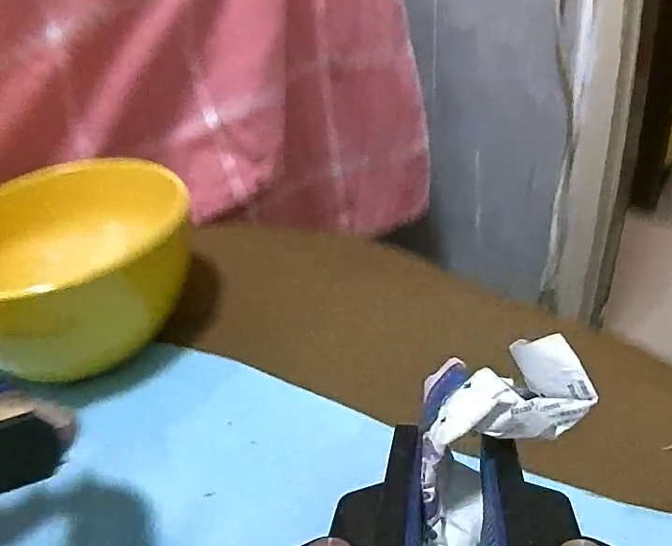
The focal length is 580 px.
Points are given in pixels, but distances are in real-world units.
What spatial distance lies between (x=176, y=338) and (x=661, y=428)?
212 mm

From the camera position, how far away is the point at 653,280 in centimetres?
108.5

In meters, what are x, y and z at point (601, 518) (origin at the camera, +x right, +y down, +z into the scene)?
(0.080, 0.077, 0.153)

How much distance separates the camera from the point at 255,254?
0.321 m

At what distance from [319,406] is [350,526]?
0.130 metres

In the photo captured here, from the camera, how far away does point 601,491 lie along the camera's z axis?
161mm

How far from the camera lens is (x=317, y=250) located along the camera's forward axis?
1.022 ft

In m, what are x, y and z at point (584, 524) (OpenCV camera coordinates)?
(0.074, 0.079, 0.154)

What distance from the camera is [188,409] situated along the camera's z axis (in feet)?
0.738

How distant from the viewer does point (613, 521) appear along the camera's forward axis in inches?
5.95

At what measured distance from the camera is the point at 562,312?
672 millimetres

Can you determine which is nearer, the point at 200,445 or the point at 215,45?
the point at 200,445

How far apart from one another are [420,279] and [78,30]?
0.834 ft

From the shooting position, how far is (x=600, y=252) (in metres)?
0.638

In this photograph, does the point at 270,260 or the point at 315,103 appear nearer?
the point at 270,260

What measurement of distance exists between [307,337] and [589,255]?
0.482m

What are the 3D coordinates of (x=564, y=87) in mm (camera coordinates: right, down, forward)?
(225, -191, 527)

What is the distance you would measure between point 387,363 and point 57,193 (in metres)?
0.214

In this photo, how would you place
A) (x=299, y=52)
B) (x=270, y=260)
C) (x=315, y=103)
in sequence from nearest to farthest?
(x=270, y=260) < (x=299, y=52) < (x=315, y=103)

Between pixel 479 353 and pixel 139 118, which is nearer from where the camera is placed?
pixel 479 353

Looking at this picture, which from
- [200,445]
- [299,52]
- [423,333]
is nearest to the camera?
[200,445]

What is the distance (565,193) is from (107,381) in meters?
0.509

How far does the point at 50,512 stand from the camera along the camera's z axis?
189mm
